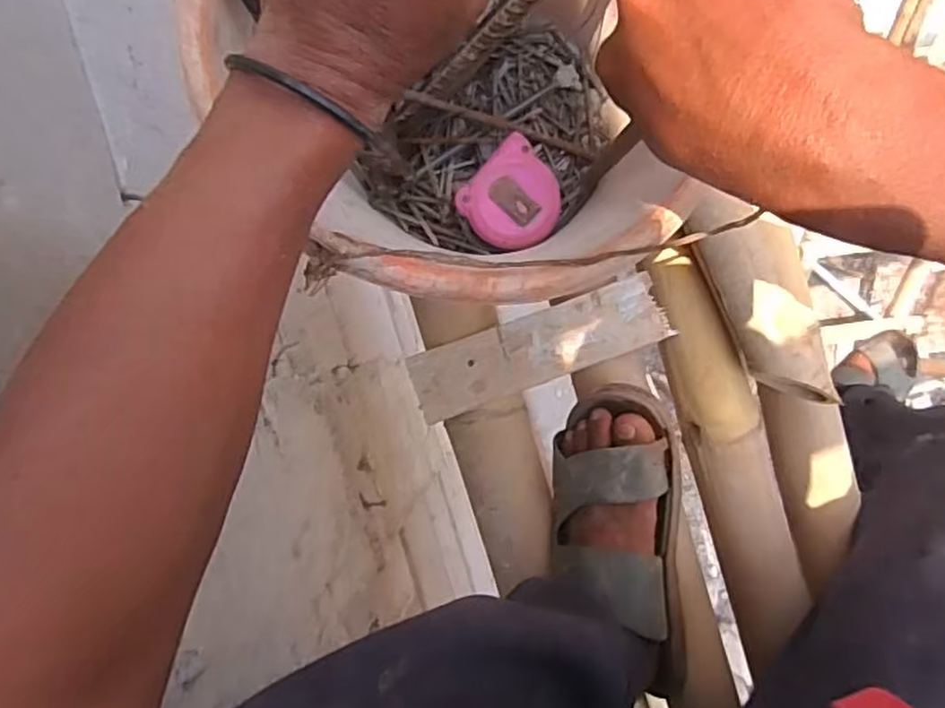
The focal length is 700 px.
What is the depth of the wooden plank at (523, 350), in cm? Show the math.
Endpoints: (415, 394), (657, 304)
Physical size ~ 19.8 cm
Size in pixels = sqrt((657 - 415)**2 + (394 - 304)**2) = 258 px
Depth = focal length * physical size / size in pixels = 700 * 19.8 / 258 = 53.7 cm
